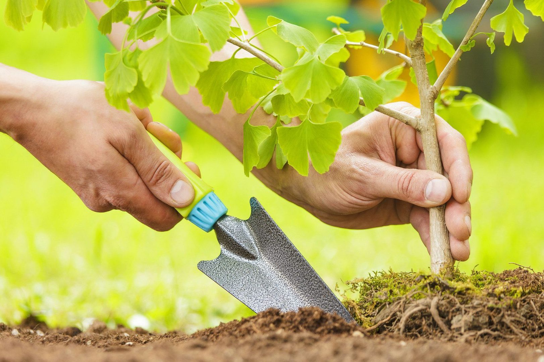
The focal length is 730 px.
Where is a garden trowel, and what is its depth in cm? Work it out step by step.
Position in the image: (253, 254)
Edge pixels: (149, 133), (348, 321)
Size in pixels = √((348 - 149)² + (321 - 133)²) = 274 px
Actual size ≈ 21.7 cm
Distance = focal length × actual size / size in pixels = 730 × 21.7 / 274 = 57.8 cm
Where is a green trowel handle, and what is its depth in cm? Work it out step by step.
Position in the image: (187, 173)
Edge pixels: (148, 132), (198, 200)
Size in pixels = √((198 - 148)² + (200 - 132)²) = 84 px
Actual size ≈ 6.8 cm
Distance = focal length × actual size / size in pixels = 730 × 6.8 / 84 = 59.1 cm
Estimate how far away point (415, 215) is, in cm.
64.1
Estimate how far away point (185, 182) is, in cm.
57.2
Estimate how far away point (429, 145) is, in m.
0.552
